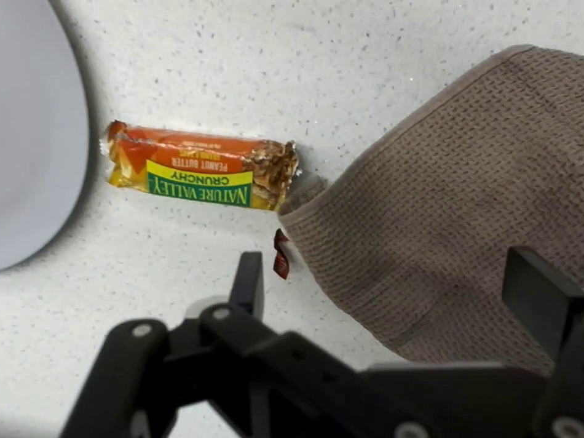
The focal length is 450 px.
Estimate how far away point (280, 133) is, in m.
0.294
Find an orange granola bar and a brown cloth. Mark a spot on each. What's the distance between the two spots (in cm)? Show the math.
Orange granola bar: at (203, 165), depth ~ 27.8 cm
Brown cloth: at (474, 203), depth ~ 26.0 cm
Gap across the image ~ 16.3 cm
Depth gap = 27.8 - 26.0 = 1.8 cm
Total distance = sqrt(gap across the image**2 + depth gap**2) = sqrt(16.3**2 + 1.8**2) = 16.4 cm
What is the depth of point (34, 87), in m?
0.284
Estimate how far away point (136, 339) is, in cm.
10.3
